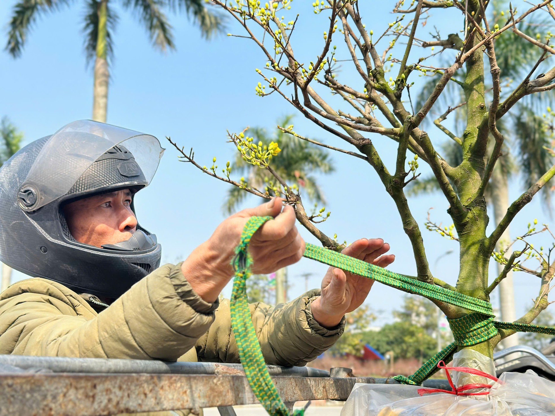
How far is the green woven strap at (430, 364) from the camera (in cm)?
205.3
